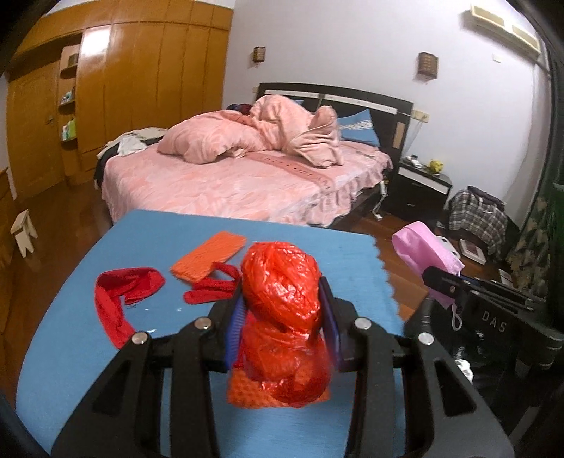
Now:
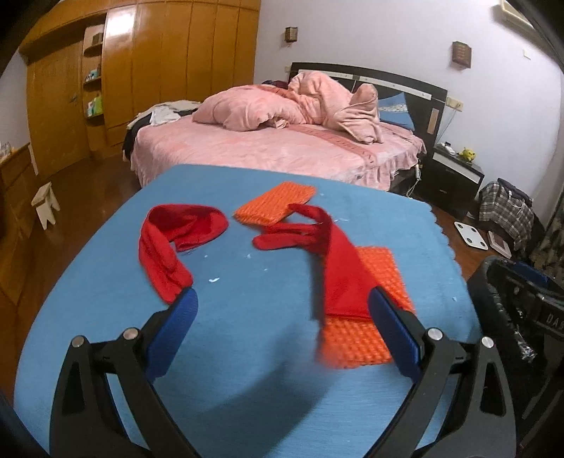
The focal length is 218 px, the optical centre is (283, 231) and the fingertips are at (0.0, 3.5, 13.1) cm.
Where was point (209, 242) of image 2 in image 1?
[150, 296]
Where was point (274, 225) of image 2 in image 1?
[200, 281]
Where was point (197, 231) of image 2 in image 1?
[140, 287]
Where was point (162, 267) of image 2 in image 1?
[111, 322]
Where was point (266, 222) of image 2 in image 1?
[193, 280]
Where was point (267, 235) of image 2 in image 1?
[195, 291]
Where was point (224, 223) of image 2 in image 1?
[161, 280]
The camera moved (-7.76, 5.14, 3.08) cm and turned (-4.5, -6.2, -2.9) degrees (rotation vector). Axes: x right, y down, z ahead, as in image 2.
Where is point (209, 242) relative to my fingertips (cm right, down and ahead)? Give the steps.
Match in image 1: (150, 296)
Lens distortion: too large to triangulate
Depth ≈ 26.4 cm
Right of the camera ≈ -9.3 cm
Down from the camera ≈ 1.4 cm
From the fingertips = (right, down, depth) - fingertips = (-9.3, 1.4, 26.4) - (0.0, 3.5, 13.1) = (-9.3, -2.1, 13.3) cm
Would closing now pinch that exact spot? no
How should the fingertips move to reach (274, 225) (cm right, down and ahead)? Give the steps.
Match in image 1: (200, 281)
Lens distortion: too large to triangulate
Depth ≈ 27.4 cm
Right of the camera = (x - centre x) × depth / focal length = (274 - 283) × 27.4 / 218 = -1.1 cm
Down from the camera = (y - centre y) × depth / focal length = (225 - 231) × 27.4 / 218 = -0.8 cm
From the fingertips = (right, down, depth) - fingertips = (-1.1, -0.8, 27.4) - (0.0, 3.5, 13.1) = (-1.1, -4.3, 14.3) cm
Would closing now pinch that exact spot? no
